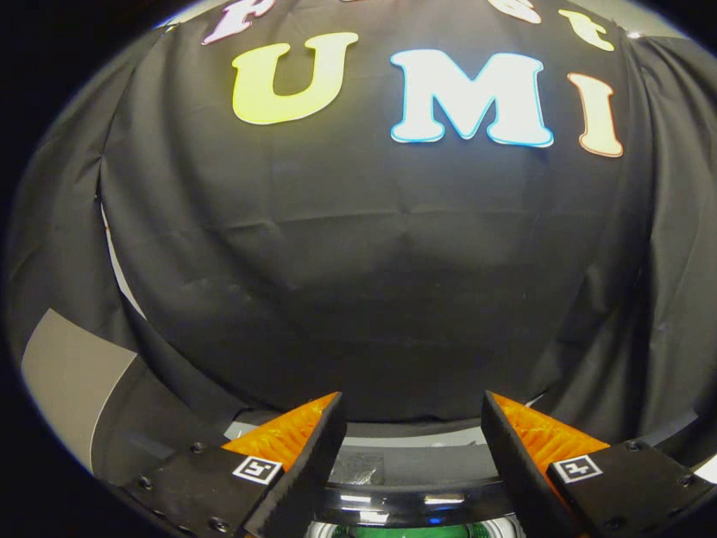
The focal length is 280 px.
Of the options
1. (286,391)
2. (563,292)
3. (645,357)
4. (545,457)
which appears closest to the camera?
(545,457)

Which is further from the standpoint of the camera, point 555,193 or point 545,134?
point 555,193

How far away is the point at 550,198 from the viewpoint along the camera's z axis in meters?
0.555

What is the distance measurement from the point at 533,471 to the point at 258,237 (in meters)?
0.715

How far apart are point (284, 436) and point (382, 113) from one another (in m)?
0.661

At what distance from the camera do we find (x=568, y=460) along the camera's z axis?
0.158ft

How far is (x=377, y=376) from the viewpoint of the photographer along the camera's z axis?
0.817 metres

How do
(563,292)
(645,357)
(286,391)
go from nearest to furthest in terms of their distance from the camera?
(645,357) < (563,292) < (286,391)

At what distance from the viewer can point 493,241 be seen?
0.618 meters

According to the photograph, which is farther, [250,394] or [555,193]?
[250,394]

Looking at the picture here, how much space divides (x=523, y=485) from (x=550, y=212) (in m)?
0.709

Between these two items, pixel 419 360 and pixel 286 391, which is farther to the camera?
pixel 286 391

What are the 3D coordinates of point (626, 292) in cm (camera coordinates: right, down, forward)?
(78.1, 6.1, 55.1)

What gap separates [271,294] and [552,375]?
1.014 metres

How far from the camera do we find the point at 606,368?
569 millimetres

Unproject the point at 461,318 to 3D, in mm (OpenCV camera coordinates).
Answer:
(273, 151, 712)

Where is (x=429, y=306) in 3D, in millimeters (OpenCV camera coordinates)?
(180, 109, 704)

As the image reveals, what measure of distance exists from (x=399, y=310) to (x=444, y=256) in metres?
0.197

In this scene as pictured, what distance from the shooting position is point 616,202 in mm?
523

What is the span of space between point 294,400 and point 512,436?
977 mm

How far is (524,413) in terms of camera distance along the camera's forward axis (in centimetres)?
9.6

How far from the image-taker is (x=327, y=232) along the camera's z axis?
66.0 cm

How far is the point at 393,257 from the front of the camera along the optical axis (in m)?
0.665
